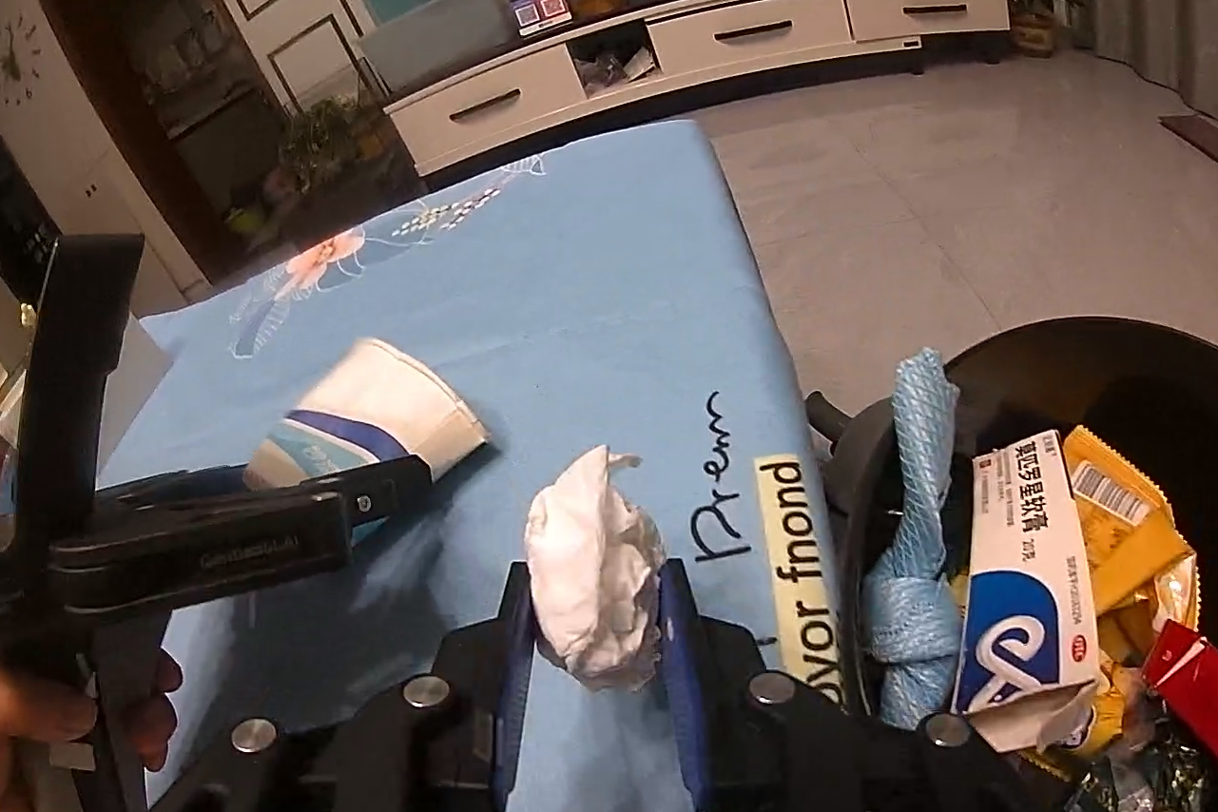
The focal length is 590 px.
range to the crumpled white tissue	102mm.
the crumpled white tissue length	47mm.
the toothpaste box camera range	135mm.
